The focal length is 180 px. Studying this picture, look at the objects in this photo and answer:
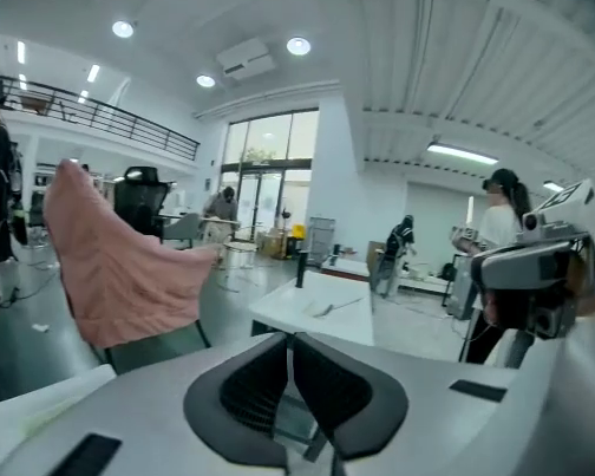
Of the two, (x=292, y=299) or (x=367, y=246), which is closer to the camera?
(x=292, y=299)

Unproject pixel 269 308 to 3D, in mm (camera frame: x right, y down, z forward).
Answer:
(-94, 243, 581)

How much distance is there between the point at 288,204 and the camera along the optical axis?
524.0 centimetres

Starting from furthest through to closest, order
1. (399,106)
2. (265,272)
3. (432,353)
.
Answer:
(265,272), (399,106), (432,353)

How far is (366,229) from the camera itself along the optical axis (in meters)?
4.204

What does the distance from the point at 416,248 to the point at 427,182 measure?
5.327 feet

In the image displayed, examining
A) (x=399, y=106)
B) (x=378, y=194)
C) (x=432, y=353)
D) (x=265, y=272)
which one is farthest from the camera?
(x=378, y=194)

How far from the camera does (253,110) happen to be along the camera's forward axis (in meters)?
5.383

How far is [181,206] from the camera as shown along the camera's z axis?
5.665 m

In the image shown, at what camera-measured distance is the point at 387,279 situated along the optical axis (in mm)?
3165

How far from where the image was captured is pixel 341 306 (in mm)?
705

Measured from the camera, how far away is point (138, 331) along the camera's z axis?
18.43 inches

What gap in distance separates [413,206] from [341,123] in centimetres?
286.2

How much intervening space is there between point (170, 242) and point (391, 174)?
15.330ft

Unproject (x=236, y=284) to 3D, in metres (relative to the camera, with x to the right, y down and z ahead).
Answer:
(-0.780, 0.594, 2.179)

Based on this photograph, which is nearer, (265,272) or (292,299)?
(292,299)

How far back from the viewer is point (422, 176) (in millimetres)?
3791

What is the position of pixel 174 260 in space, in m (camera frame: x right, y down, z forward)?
(-0.462, 0.082, 0.582)

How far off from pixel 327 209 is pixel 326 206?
97 mm

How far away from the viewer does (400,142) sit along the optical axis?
297.9cm

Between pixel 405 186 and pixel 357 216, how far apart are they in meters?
1.420

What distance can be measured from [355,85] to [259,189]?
4392 millimetres

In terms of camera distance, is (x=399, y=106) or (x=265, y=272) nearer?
(x=399, y=106)
